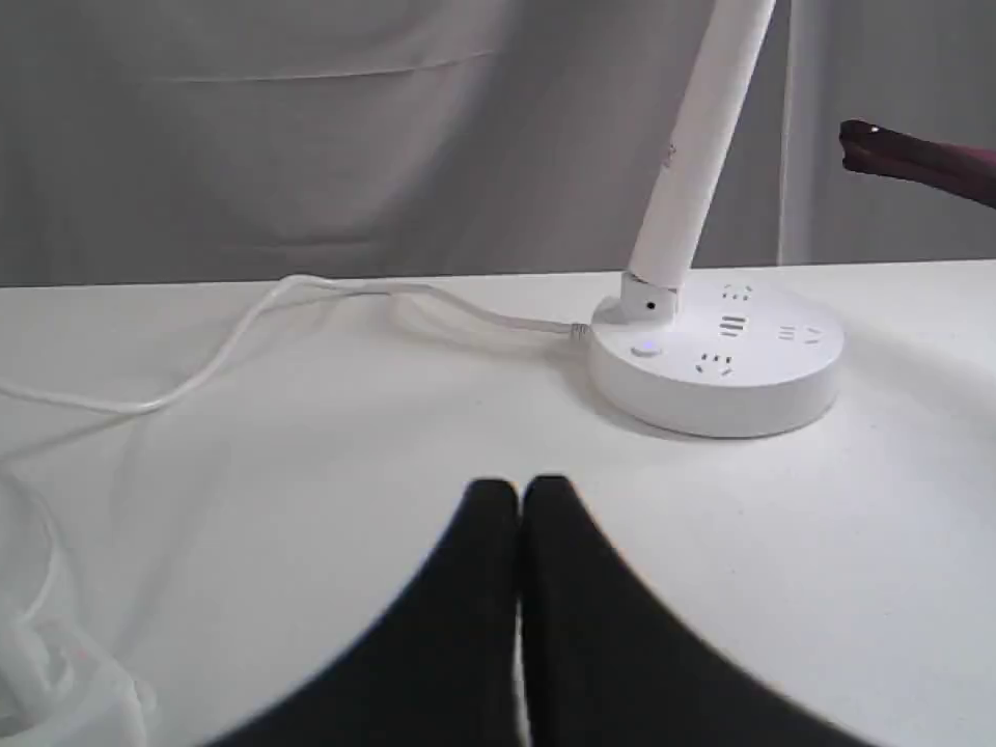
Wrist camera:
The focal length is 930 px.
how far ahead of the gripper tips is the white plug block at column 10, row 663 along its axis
About 6.0 inches along the axis.
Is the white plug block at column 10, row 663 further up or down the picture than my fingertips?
The white plug block at column 10, row 663 is further down in the picture.
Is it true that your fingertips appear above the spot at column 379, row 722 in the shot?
Yes.
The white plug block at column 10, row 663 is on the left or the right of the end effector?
My answer: left.
